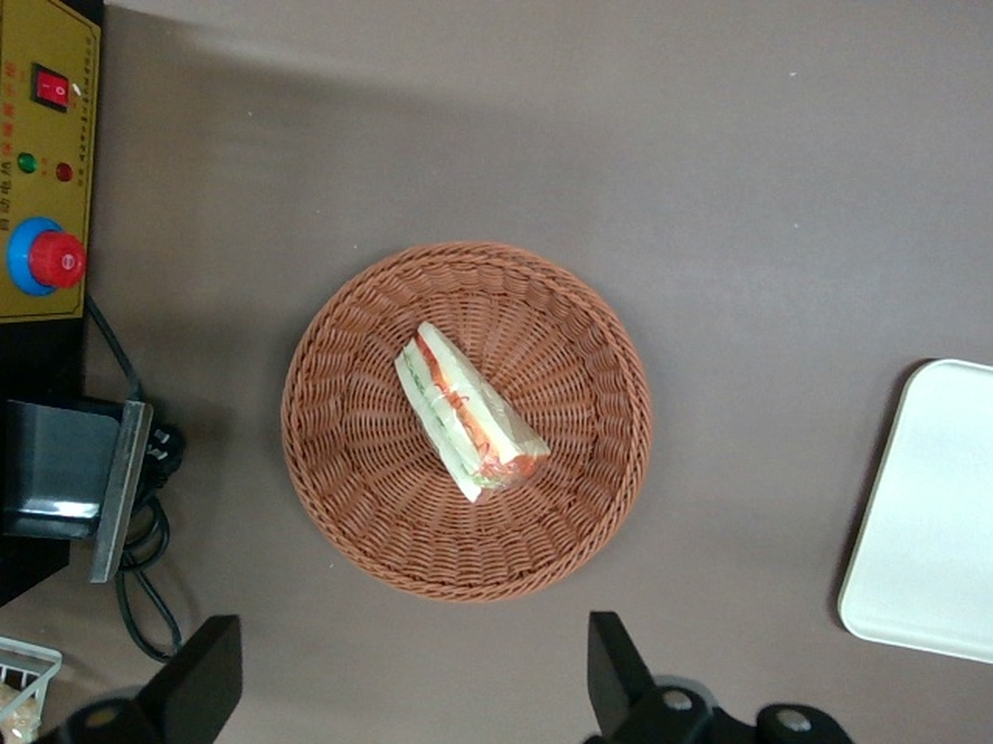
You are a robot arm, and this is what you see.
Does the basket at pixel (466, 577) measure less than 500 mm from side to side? Yes
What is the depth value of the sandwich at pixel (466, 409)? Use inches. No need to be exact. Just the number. 17
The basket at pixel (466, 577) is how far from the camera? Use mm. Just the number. 510
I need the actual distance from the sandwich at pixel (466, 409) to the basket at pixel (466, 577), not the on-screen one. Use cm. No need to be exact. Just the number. 17
